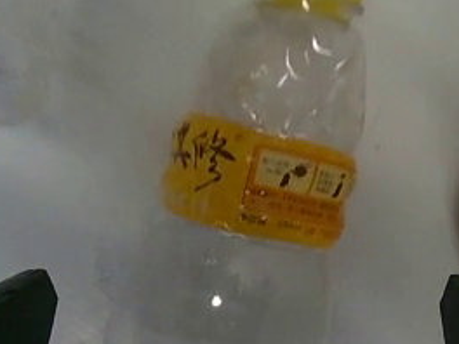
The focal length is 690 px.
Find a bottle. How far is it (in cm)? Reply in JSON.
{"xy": [214, 336], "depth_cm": 25.2}
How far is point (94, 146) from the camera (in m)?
0.221
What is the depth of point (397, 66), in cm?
24.3
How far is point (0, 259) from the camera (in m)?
0.223
